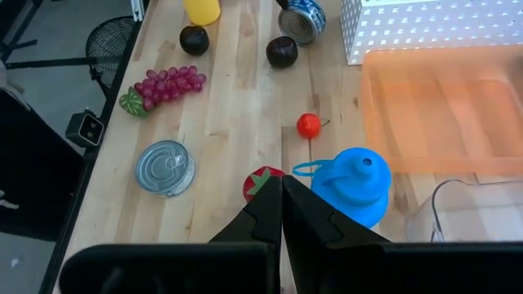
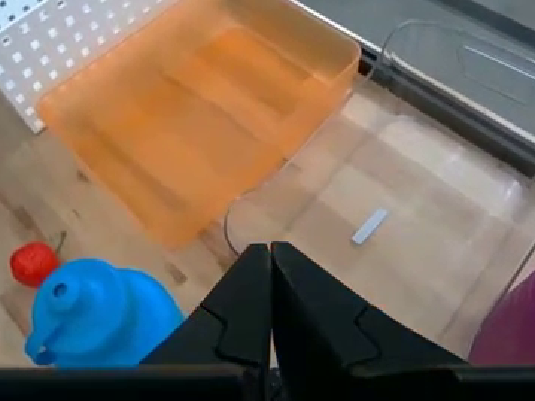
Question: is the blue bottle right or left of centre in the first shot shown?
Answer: right

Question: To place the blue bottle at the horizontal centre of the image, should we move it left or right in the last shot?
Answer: right

